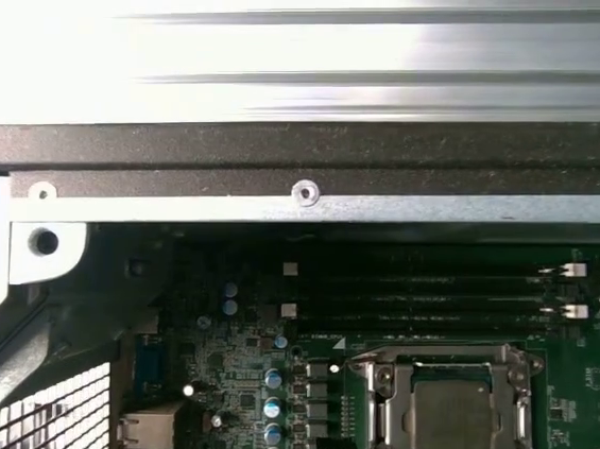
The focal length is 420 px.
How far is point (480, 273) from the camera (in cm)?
22.1
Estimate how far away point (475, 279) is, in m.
0.22
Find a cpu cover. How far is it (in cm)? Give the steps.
Position in the image: (450, 358)
Edges: (345, 418), (531, 418)
Span in the image = 531 − 345 = 186 px
Real span ≈ 9.5 cm
Distance = focal length × real span ÷ span in the image = 420 × 9.5 ÷ 186 = 21.5 cm
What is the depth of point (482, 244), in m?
0.22
